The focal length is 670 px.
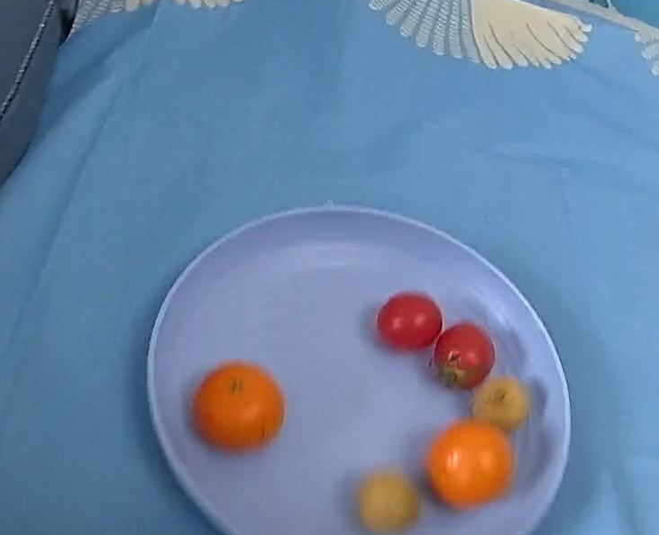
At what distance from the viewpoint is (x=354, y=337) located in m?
0.322

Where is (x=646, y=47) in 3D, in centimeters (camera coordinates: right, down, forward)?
(30.2, -21.4, 55.8)

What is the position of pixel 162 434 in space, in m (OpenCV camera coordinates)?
(-0.065, 0.065, 0.250)

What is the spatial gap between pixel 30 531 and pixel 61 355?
0.085 metres

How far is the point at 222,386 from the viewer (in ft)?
0.872

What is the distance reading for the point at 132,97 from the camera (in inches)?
16.11

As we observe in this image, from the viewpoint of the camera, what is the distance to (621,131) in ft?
1.606

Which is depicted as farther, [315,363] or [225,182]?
[225,182]

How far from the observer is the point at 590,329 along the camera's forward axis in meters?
0.364

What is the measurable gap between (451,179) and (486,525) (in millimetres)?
222

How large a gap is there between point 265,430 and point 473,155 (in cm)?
25.2

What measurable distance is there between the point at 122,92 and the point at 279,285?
18.1 cm

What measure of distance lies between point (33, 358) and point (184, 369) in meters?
0.070

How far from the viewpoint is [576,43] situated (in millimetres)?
554

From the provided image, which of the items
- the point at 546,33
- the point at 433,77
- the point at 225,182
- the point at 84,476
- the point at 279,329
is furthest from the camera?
the point at 546,33

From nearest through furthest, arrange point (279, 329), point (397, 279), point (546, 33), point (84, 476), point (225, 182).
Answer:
point (84, 476) < point (279, 329) < point (397, 279) < point (225, 182) < point (546, 33)

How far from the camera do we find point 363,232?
1.152 ft

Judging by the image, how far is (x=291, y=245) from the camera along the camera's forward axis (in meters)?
0.341

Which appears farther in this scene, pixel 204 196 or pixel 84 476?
pixel 204 196

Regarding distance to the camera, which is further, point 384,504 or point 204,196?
point 204,196

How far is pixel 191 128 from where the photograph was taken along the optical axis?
403 millimetres

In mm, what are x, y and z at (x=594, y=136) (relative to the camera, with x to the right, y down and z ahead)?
(203, -104, 478)

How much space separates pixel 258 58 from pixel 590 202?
24.6 centimetres
